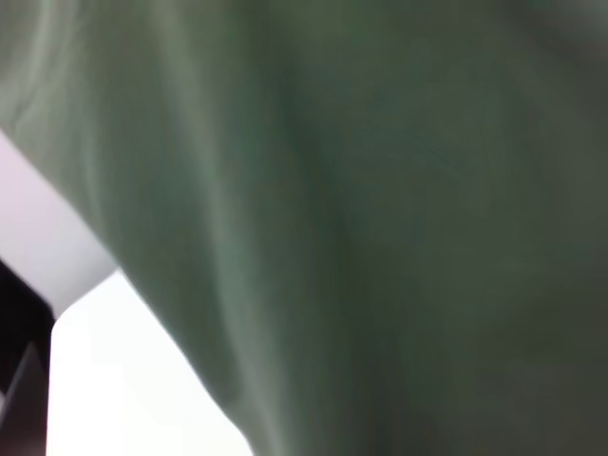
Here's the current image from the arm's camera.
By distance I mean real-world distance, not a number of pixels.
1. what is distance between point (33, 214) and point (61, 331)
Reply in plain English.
I'd say 13.2 cm.
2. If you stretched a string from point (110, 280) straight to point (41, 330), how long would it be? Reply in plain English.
Roughly 11.2 cm.
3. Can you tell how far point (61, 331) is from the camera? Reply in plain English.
Point (61, 331) sits about 62.1 cm away.
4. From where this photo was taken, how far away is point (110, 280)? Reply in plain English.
Approximately 65.0 cm.
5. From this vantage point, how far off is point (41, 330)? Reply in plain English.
Approximately 67.9 cm.
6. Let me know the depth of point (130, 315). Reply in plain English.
It's about 56.0 cm away.
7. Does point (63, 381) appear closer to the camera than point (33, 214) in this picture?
Yes.
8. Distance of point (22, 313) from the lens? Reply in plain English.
The camera is 67.5 cm from point (22, 313).
